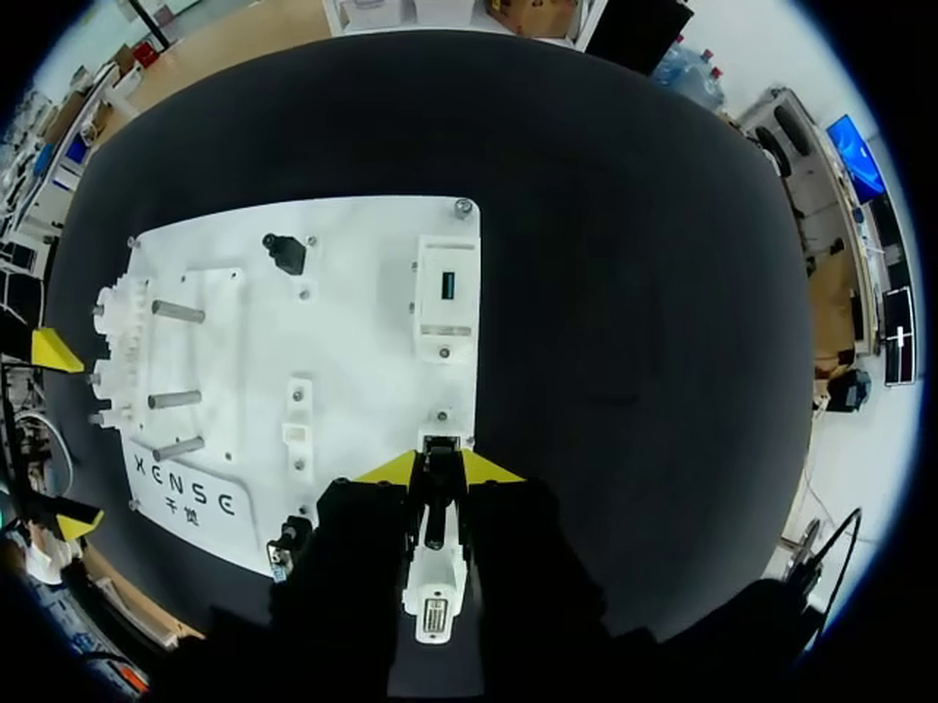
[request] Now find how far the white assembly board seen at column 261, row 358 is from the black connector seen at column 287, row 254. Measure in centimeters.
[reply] 6.5cm
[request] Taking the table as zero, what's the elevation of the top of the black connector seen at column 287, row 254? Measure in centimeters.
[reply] 4.9cm
